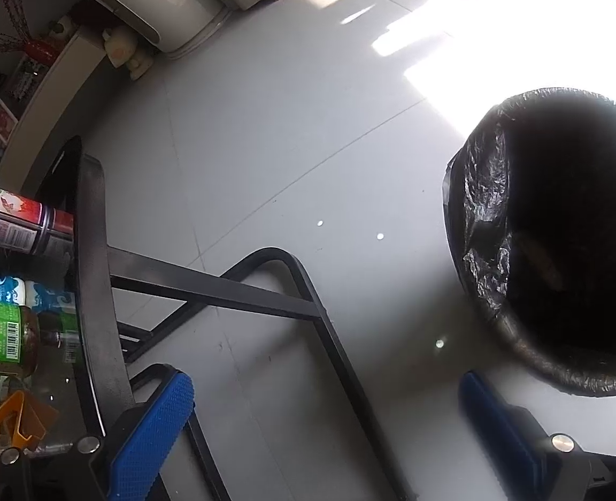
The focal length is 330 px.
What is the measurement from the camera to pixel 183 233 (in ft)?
2.65

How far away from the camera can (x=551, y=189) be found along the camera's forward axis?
305 mm

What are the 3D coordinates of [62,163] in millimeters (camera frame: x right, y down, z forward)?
(-266, -102, 274)

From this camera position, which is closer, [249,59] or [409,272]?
[409,272]

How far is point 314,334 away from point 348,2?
3.174 feet

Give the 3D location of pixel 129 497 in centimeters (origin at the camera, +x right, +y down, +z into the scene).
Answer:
(-4.7, 6.1, 5.7)

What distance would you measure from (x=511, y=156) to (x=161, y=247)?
0.84 metres

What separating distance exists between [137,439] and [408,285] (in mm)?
497

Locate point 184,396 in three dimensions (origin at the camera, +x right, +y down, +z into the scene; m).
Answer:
(-0.045, 0.051, 0.102)

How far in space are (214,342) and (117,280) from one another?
48.6cm

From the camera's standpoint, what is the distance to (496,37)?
56.3cm

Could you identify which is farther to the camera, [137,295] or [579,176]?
[137,295]

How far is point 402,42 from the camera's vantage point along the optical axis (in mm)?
672

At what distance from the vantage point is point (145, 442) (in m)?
0.07

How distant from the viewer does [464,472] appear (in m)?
0.39

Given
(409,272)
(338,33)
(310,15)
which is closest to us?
(409,272)

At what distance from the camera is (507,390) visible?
39.8cm

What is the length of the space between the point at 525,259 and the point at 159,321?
81.0 centimetres

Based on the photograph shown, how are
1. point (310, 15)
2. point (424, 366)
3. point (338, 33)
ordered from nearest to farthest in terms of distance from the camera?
point (424, 366) < point (338, 33) < point (310, 15)

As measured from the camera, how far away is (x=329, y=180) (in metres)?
0.65

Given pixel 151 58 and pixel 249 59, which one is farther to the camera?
pixel 151 58

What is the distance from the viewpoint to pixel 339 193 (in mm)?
627

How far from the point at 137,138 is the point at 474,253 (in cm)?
127.8
